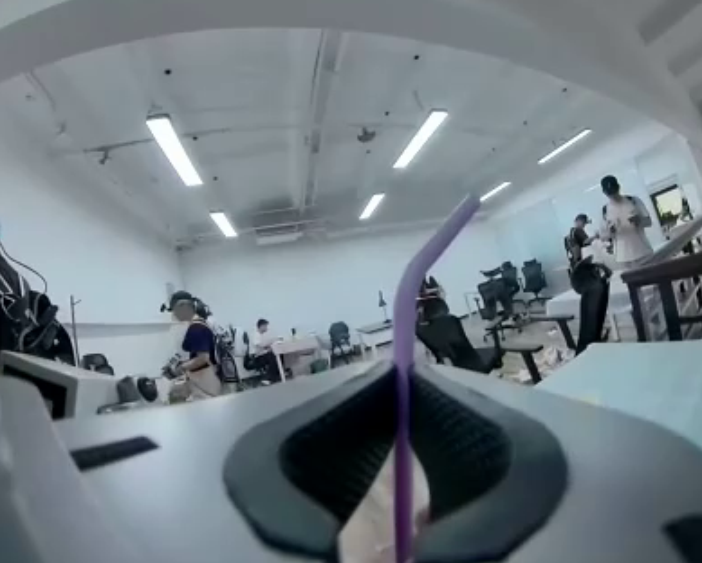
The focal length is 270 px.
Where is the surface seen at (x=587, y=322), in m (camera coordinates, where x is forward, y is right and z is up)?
(1.021, 1.118, -0.246)

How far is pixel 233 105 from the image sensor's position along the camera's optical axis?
2.50 meters

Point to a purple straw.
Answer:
[405,367]

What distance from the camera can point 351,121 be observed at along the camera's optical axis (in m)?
3.36

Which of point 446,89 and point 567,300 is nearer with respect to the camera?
point 567,300

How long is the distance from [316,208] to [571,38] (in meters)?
5.32

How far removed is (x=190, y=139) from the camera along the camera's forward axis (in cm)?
291.0

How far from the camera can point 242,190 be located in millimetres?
4448

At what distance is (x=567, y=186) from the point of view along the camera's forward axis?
419.9 cm

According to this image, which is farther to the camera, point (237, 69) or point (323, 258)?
point (323, 258)

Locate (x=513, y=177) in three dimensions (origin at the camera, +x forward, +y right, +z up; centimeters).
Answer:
(514.2, 365.5, 231.2)

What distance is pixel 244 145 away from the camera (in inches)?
128.68

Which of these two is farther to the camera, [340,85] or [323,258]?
[323,258]

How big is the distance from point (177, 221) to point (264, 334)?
2.78 meters

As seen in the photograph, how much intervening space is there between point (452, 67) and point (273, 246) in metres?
4.75

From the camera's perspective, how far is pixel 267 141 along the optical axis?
3303 millimetres

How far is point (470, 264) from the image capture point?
18.608ft

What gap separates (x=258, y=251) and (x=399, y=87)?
4.30m
